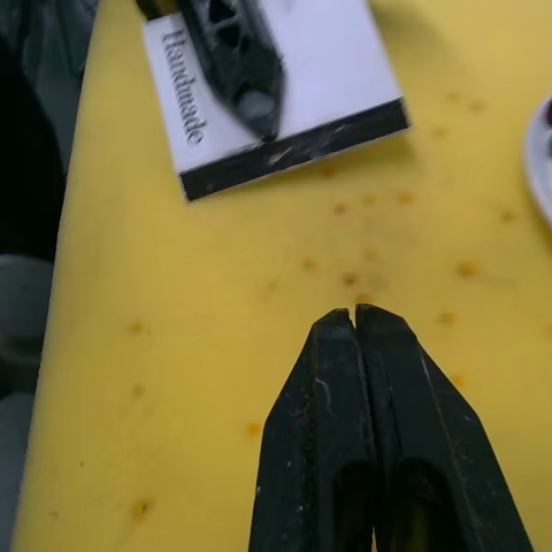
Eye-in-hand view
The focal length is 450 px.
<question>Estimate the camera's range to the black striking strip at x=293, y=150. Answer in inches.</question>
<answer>6.1 in.</answer>
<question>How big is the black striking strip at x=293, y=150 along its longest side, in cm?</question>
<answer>8.1 cm or so.</answer>
